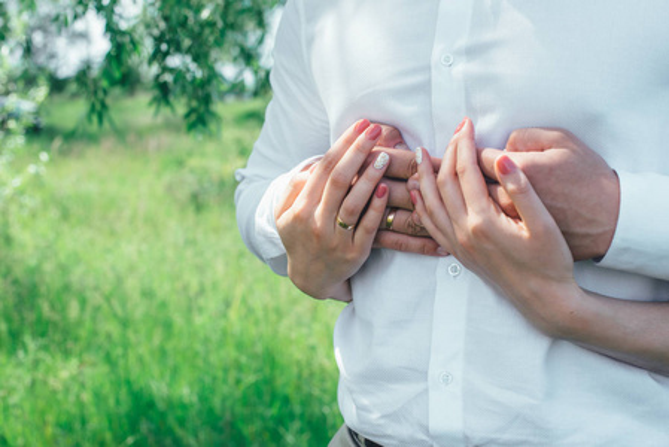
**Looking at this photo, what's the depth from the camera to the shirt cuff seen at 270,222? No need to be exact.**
~791 millimeters

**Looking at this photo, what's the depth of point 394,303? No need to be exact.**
~704 millimeters

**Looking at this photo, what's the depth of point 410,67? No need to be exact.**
~691 millimeters

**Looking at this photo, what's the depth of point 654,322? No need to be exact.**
~631 millimeters

